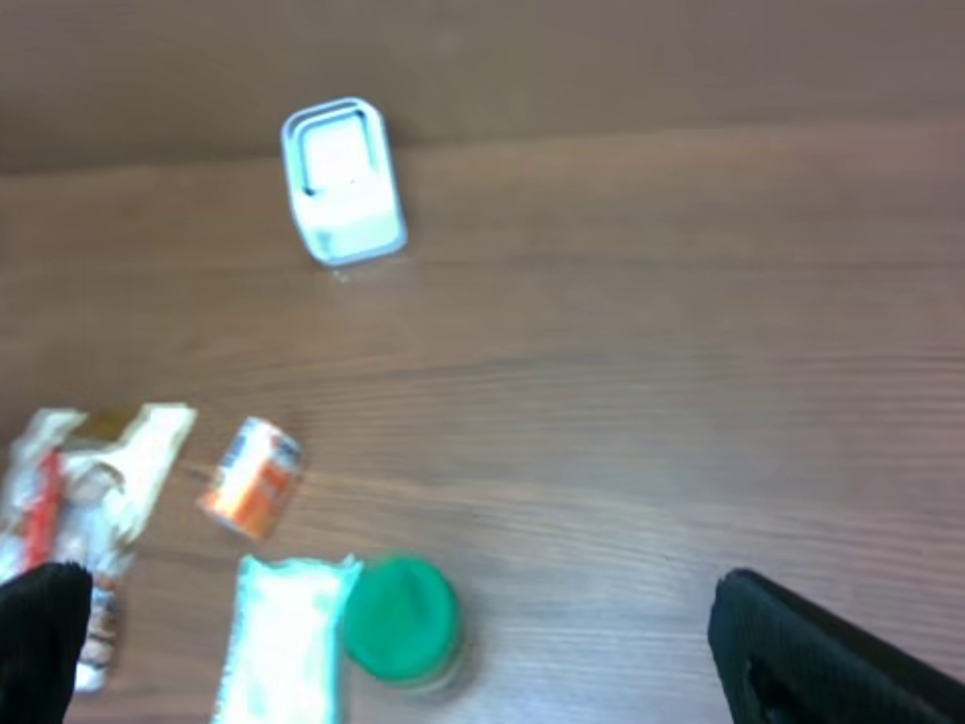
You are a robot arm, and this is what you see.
up/down move to align with the small jar at <401, 616> (tool frame) = Down: 19.9 centimeters
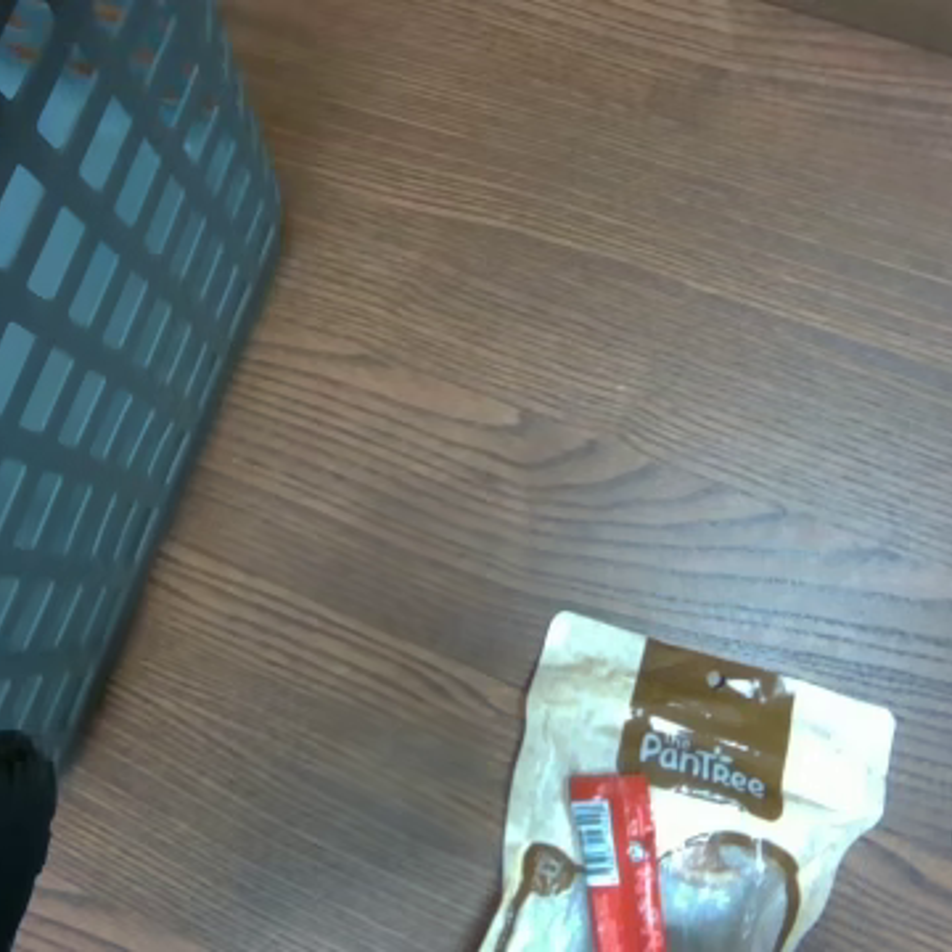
up/down move to align with the barcode at <588, 810> (tool frame) = Down: 21.3 centimeters
